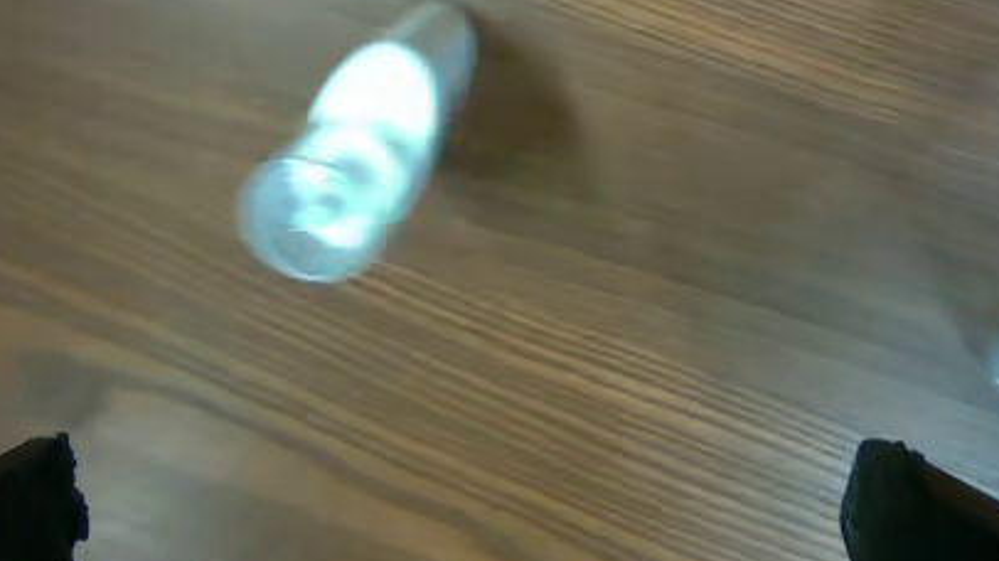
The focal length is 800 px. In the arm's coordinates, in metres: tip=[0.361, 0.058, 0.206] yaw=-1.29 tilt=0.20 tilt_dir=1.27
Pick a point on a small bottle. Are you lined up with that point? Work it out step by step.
Small bottle: pixel (355, 148)
Spot straight below the gripper: (562, 89)
Offset right in the picture ≈ -0.046 m
Offset up in the picture ≈ 0.008 m, ignoring height (the point only appears below the landing spot because of the viewpoint)
Picture right, in the arm's axes = (cos(yaw), sin(yaw)) = (cos(-1.29), sin(-1.29)) = (0.277, -0.961)
Picture up, in the arm's axes = (-sin(yaw), cos(yaw)) = (0.961, 0.277)
Move = offset right × picture right + offset up × picture up = -0.046 × (0.277, -0.961) + 0.008 × (0.961, 0.277) = (-0.005, 0.046) m
Goal = tip + move = (0.361, 0.058) + (-0.005, 0.046) = (0.356, 0.104) m
Distance to move = √((-0.005)² + 0.046²) = 0.046 m
Lined up (within 0.02 m)? 0.046 ≥ 0.02, so no
